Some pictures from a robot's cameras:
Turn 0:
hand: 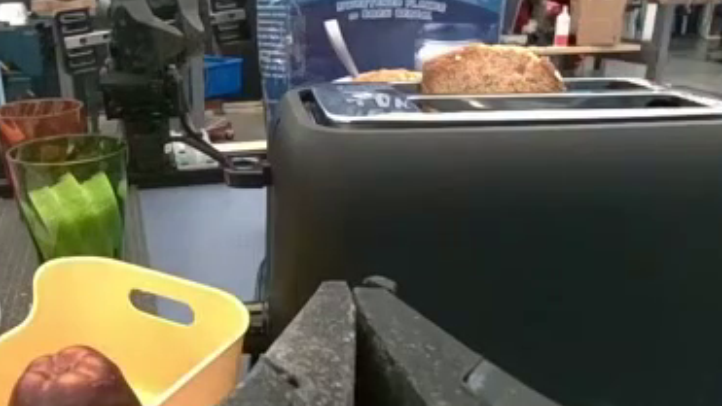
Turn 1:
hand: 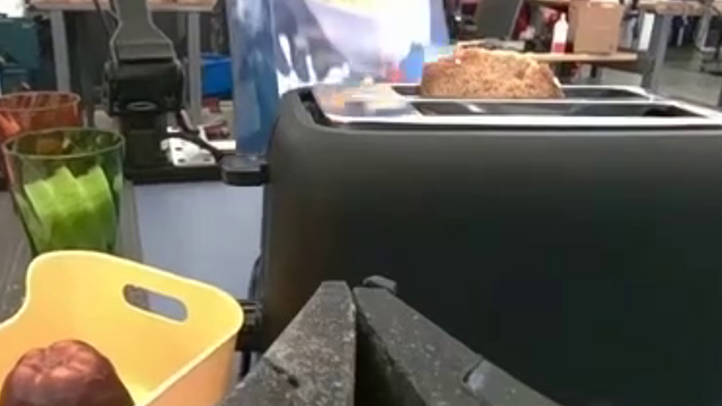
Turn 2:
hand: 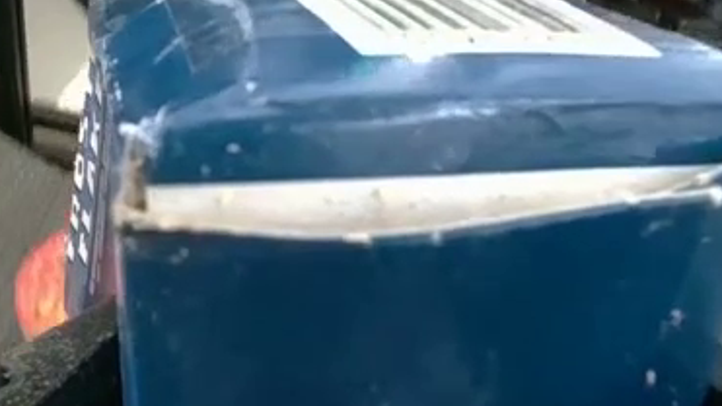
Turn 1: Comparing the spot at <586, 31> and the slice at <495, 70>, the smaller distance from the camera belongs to the slice at <495, 70>.
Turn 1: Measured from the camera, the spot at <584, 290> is 0.29 metres away.
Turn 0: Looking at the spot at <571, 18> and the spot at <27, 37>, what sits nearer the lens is the spot at <27, 37>.
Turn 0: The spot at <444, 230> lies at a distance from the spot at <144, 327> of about 0.17 metres.
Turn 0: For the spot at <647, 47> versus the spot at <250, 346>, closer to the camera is the spot at <250, 346>.
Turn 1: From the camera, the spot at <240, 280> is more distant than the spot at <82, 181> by 0.08 metres.
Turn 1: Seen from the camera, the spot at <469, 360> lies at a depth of 0.08 metres.
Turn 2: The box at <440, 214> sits 0.06 metres from the camera.
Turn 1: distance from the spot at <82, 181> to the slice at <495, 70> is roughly 0.29 metres
